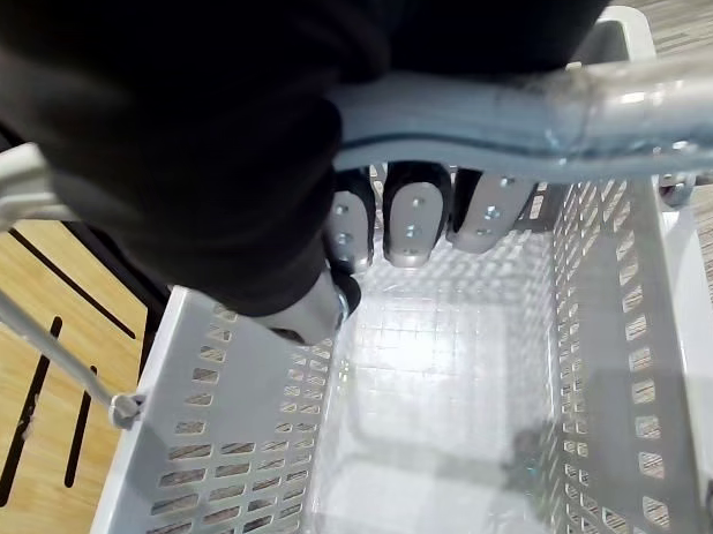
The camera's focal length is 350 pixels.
**Question:** Pixel (x=272, y=207) is how far from the camera?
**Answer:** 58 mm

**Question:** Is pixel (x=287, y=219) more remote from the camera than pixel (x=415, y=238)?
**Answer:** no

**Question:** Is the basket at (x=450, y=383) farther from the camera than pixel (x=249, y=239), or is it the other way around?
**Answer:** the basket at (x=450, y=383)

